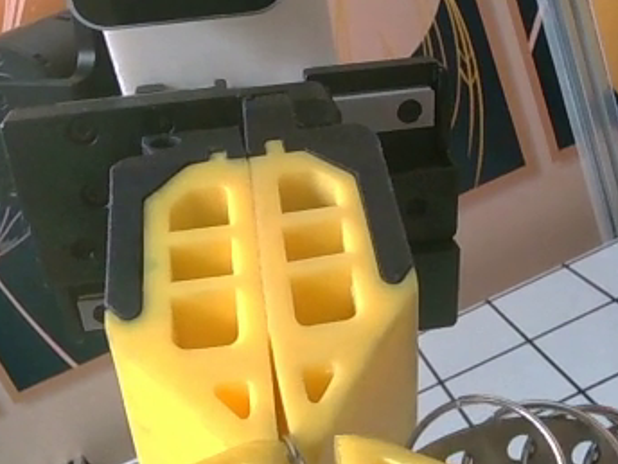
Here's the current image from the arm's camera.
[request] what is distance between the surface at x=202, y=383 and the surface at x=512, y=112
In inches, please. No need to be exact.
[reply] 31 inches.
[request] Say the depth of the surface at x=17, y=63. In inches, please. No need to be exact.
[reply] 10 inches.
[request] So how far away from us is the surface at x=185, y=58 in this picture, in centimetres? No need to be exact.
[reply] 16 centimetres.
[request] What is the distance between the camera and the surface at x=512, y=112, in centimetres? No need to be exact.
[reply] 83 centimetres.
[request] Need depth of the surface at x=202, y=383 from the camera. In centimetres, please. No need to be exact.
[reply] 10 centimetres.
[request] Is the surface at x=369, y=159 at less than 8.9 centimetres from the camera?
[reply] No.
